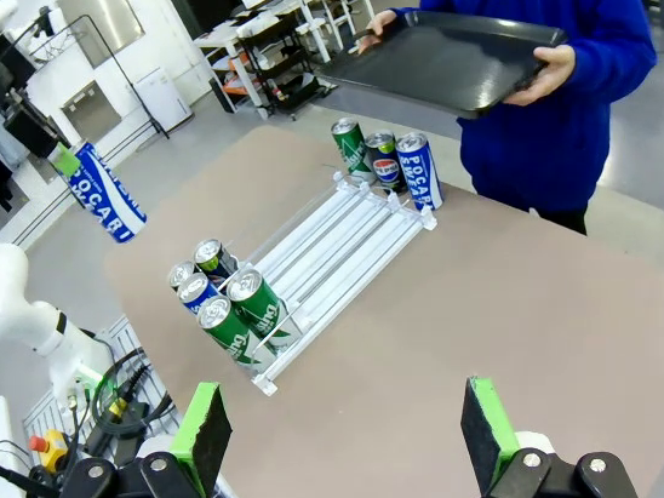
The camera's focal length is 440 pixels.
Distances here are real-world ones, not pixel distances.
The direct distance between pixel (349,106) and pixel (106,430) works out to 2.674 m.
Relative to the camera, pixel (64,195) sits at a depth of 3.845 m.
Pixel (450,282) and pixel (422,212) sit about 0.137 m from each other.
